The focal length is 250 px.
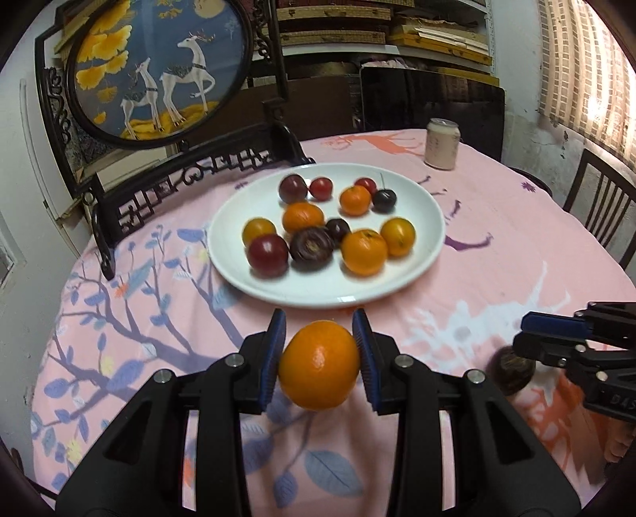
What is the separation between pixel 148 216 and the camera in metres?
0.329

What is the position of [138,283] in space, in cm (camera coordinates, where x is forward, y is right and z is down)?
(24.0, -22.1, 3.9)

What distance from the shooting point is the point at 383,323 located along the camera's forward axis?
18.5 cm

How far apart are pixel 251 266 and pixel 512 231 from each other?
0.327 m

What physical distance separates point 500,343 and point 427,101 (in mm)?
1225

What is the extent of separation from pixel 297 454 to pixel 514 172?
578 millimetres

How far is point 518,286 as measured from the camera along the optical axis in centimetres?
18.9

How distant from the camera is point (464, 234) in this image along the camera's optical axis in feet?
0.843

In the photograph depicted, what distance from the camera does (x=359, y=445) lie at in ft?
0.387

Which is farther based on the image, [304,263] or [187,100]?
[187,100]

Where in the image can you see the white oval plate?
(239, 275)

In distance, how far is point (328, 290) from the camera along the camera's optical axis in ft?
0.684

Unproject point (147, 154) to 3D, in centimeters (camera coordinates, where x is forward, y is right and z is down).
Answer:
(85.2, -77.7, -44.5)

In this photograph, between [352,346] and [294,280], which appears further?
[294,280]

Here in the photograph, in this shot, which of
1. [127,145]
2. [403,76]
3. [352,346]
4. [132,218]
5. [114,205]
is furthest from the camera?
[403,76]

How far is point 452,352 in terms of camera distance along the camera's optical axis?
0.516ft

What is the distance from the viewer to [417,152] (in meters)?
0.461

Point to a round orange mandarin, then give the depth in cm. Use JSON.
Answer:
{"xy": [319, 366], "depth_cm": 8.3}

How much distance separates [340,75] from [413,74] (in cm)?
34.5
